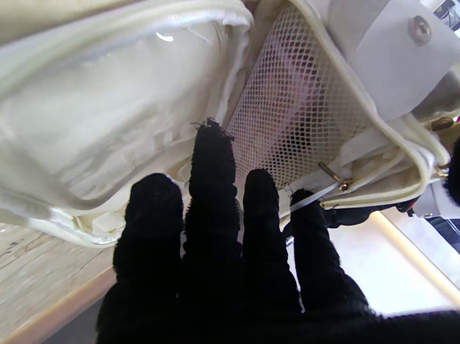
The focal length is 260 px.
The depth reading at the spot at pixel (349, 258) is 0.782 metres.
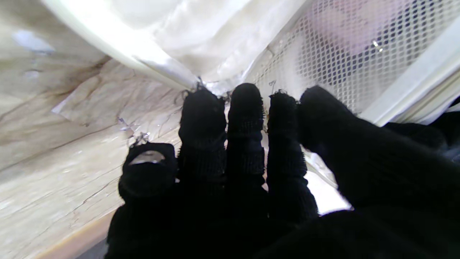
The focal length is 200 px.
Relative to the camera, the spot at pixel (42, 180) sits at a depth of 0.146 metres.
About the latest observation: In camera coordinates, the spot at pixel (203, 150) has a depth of 0.088 metres.
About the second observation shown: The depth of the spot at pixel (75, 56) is 0.086 metres.
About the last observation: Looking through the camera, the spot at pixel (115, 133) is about 0.158 metres away.
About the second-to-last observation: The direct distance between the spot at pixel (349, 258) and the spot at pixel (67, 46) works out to 0.869 metres.
